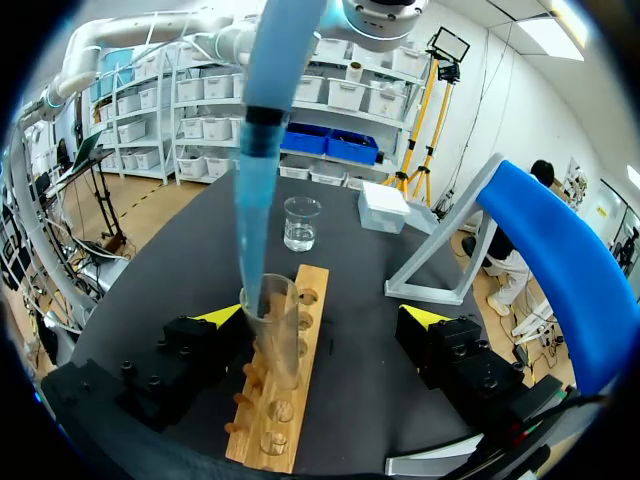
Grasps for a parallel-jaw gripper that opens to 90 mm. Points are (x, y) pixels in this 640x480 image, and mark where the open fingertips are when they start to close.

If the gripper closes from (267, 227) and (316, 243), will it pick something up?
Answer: No

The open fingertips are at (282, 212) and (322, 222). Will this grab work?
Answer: Yes

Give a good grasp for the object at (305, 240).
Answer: [[277, 217], [323, 222]]

